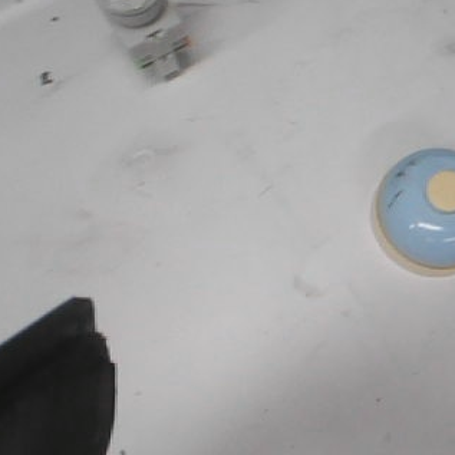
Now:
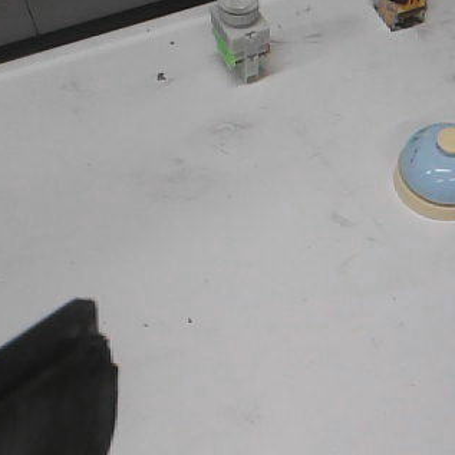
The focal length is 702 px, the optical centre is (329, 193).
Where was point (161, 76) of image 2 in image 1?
[46, 78]
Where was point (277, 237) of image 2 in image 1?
[222, 324]
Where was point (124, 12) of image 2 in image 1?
out of view
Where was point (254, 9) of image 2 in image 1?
[155, 2]
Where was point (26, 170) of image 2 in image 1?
out of view
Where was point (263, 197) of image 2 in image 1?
[200, 263]
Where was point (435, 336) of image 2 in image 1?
[429, 453]
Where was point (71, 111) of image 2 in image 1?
out of view
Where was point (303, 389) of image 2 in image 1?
out of view
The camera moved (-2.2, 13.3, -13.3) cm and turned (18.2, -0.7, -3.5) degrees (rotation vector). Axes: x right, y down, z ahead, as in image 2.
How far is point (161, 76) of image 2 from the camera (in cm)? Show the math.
In image 1: (46, 78)
Lens distortion: small
Without the rotation = (46, 78) rotated by (-18.2, 0.7, 3.5) degrees = (58, 286)
Parallax in y = 286 - 76 = 210 px
Pixels from centre = 286 - 193 = 93 px
Depth = (focal length · move down - pixels from centre · move ahead) / parallax = (702 · 13.3 - 93 · (-13.3)) / 210 = (9336.6 - (-1236.9)) / 210 = 10573.5 / 210 = 50.4 cm
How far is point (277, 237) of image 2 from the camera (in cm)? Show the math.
In image 1: (222, 324)
Lens distortion: small
Without the rotation = (222, 324) rotated by (-18.2, 0.7, 3.5) degrees = (202, 570)
Parallax in y = 570 - 237 = 333 px
Pixels from centre = 570 - 193 = 377 px
Depth = (focal length · move down - pixels from centre · move ahead) / parallax = (702 · 13.3 - 377 · (-13.3)) / 333 = (9336.6 - (-5014.1)) / 333 = 14350.7 / 333 = 43.1 cm
